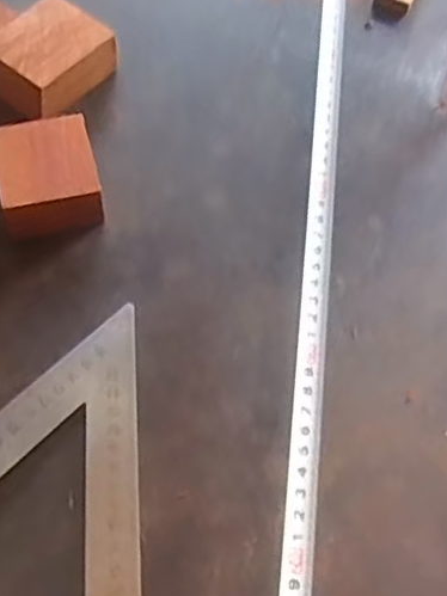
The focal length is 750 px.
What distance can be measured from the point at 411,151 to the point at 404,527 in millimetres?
242

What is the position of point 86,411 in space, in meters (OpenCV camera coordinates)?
(-0.069, 0.057, 0.375)

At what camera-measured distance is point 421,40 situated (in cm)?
54.2

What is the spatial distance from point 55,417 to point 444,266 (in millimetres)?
236

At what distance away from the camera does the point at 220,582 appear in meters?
0.339

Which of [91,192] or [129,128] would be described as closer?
[91,192]

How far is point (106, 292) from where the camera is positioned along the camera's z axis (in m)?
0.417

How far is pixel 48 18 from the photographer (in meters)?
0.482

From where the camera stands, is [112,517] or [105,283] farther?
[105,283]

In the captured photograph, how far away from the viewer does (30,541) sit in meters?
0.340

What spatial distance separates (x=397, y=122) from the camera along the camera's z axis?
1.627 ft

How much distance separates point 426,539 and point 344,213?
0.637ft

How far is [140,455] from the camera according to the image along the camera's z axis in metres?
0.369

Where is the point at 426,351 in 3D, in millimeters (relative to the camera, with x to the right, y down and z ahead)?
(110, 30, 411)

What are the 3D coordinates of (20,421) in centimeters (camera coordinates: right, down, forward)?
(-10.0, 6.1, 36.6)

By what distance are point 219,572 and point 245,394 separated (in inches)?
3.63

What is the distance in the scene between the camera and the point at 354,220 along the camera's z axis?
0.452 metres

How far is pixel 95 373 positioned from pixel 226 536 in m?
0.108

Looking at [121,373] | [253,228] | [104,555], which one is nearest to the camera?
[104,555]

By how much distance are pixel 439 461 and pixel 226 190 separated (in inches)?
7.76

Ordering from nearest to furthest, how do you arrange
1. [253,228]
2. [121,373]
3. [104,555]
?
[104,555]
[121,373]
[253,228]

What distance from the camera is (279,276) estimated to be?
1.390 feet

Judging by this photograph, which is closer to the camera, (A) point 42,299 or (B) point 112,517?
(B) point 112,517
